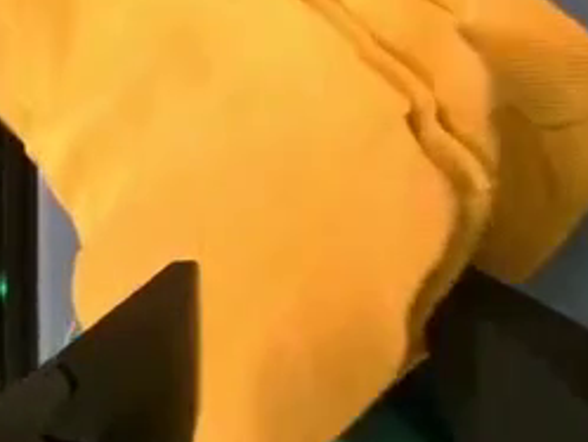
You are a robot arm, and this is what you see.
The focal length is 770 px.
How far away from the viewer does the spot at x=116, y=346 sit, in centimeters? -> 7.8 cm
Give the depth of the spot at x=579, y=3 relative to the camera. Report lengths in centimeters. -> 11.1 cm
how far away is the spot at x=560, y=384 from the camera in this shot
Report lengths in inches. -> 2.9 in
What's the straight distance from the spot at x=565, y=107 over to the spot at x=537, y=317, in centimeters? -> 2.9 cm
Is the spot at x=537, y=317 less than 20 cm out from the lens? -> Yep
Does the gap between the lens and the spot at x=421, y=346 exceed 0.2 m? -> Nope
